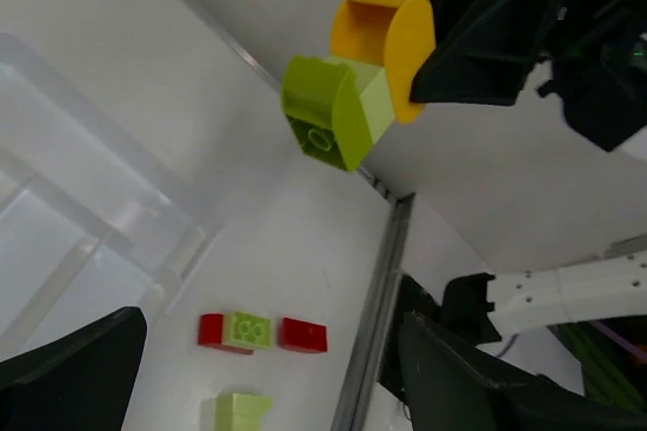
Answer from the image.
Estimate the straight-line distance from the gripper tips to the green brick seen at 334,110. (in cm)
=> 9.9 cm
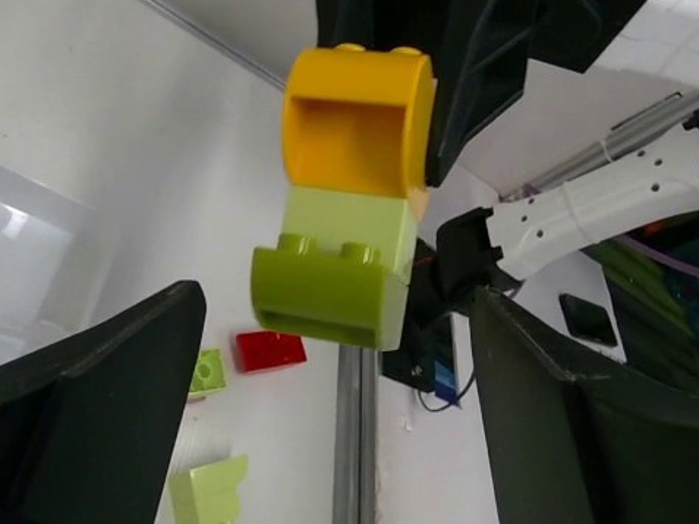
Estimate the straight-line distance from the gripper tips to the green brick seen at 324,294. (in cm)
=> 1.8 cm
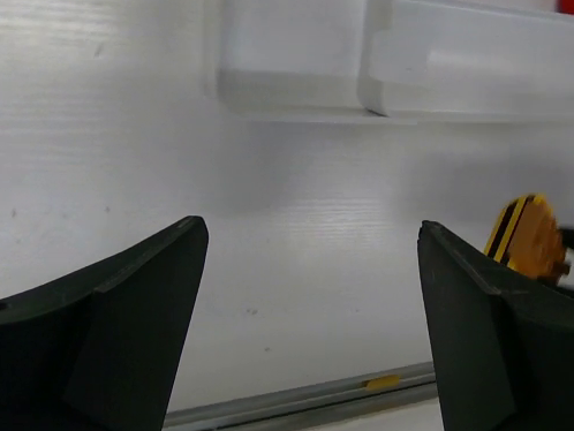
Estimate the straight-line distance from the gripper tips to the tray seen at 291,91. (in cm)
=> 17.6 cm
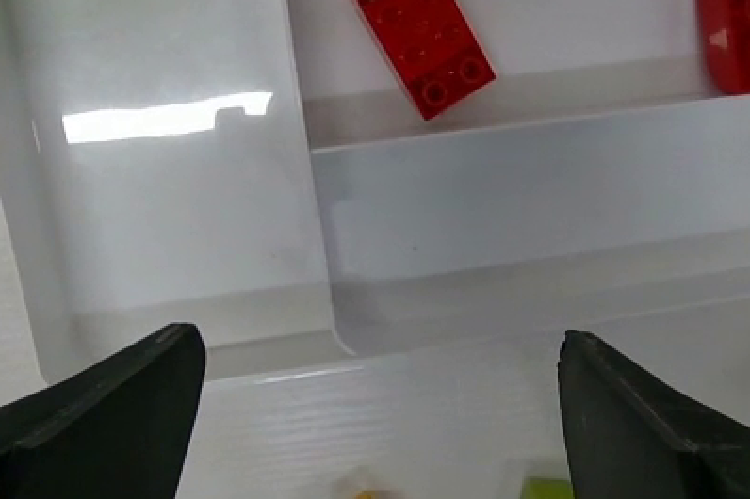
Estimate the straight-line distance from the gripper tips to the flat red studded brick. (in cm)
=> 16.1 cm
